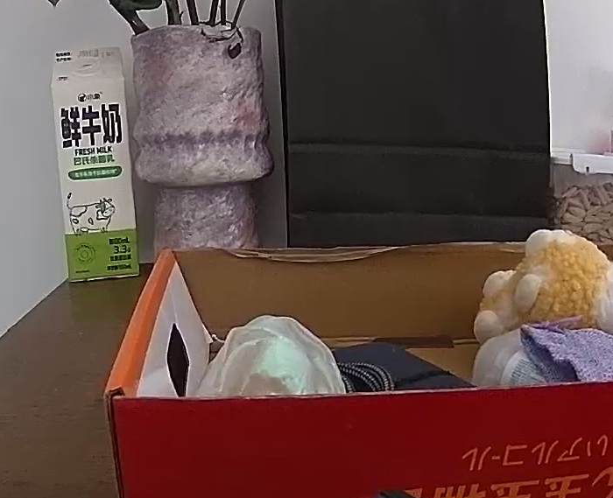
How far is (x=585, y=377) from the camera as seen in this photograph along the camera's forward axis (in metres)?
0.251

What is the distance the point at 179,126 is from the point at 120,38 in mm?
180

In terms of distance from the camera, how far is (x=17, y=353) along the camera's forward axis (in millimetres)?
429

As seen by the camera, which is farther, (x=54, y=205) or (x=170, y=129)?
(x=54, y=205)

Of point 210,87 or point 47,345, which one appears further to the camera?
point 210,87

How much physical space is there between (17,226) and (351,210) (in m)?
0.392

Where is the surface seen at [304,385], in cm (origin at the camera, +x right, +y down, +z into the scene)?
(0.0, 5.1, 24.2)

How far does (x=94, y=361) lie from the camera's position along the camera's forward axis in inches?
16.39

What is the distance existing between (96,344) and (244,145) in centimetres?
24.0

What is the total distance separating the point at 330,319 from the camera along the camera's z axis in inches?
17.17

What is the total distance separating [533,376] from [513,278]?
10.0 centimetres

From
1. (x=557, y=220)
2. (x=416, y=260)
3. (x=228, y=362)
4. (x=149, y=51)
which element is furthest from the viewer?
(x=557, y=220)

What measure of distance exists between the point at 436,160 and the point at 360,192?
0.079 metres

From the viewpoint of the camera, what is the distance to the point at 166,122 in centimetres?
58.2

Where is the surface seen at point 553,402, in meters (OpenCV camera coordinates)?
(0.086, 0.049, 0.209)

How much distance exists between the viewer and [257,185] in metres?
0.667

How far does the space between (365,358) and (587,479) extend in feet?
0.480

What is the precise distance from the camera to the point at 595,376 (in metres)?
0.255

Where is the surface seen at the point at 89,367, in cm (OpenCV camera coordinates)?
(-14.1, 7.7, 40.7)

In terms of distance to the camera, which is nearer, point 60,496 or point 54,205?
point 60,496

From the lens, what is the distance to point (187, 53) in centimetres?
56.6

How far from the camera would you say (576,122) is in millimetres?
716

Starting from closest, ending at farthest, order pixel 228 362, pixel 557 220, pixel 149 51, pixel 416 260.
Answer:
pixel 228 362 < pixel 416 260 < pixel 149 51 < pixel 557 220
